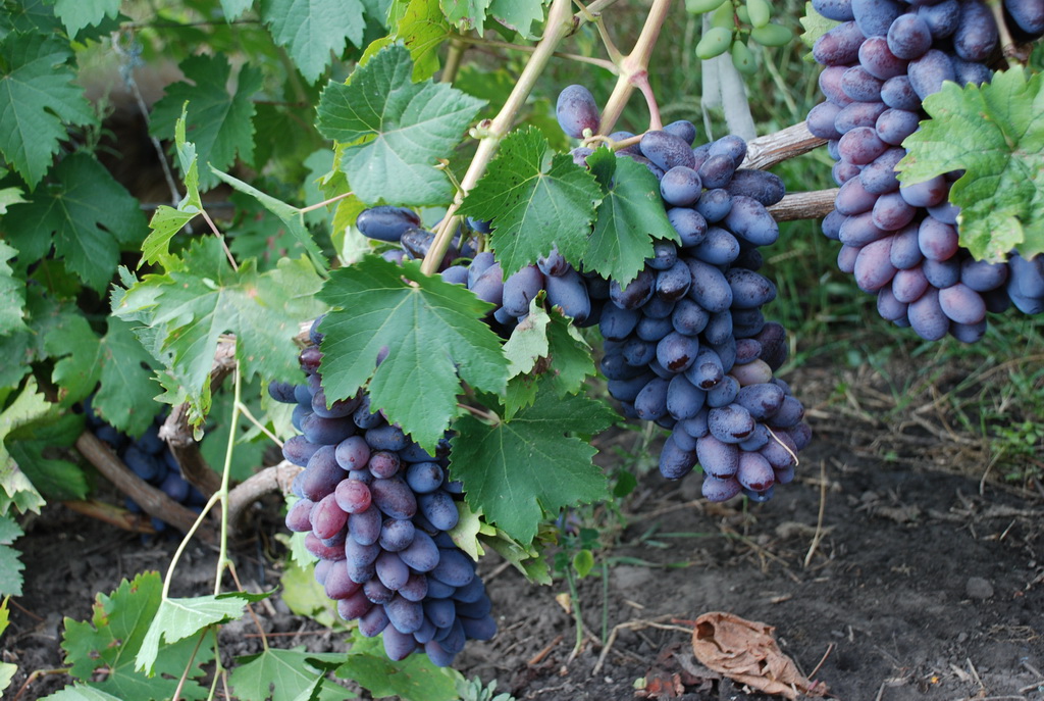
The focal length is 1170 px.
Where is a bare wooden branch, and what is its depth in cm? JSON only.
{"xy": [183, 428], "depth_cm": 99.5}
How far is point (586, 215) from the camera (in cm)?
74.8
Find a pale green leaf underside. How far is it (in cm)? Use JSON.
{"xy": [396, 130], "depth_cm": 75.5}
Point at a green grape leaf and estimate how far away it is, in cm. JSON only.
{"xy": [219, 312], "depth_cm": 73.9}
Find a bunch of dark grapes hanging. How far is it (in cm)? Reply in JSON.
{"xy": [701, 314], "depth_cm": 78.0}
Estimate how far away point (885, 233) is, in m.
0.74
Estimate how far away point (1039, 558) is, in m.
0.95
